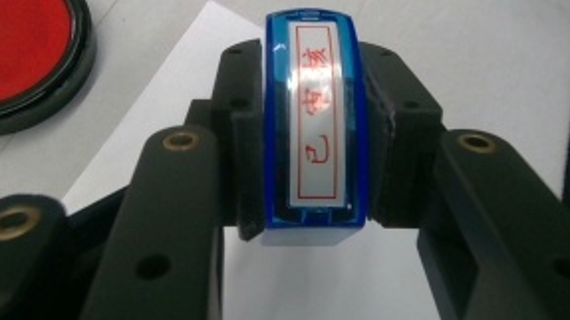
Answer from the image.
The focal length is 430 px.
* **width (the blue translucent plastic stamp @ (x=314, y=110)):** 2.0cm
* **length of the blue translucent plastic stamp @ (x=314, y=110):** 4.6cm
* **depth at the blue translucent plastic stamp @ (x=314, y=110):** 8.6cm
